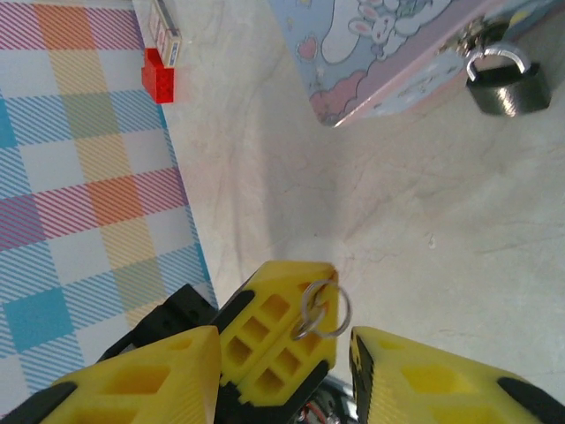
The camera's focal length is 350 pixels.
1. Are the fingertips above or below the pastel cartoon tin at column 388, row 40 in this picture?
below
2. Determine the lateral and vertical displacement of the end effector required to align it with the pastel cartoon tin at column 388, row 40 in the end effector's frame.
right: 5.0 centimetres, up: 7.4 centimetres
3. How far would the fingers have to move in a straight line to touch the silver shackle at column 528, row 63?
16.7 centimetres
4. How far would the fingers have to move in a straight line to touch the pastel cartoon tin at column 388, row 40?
14.4 centimetres
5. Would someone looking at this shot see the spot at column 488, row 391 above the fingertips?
no
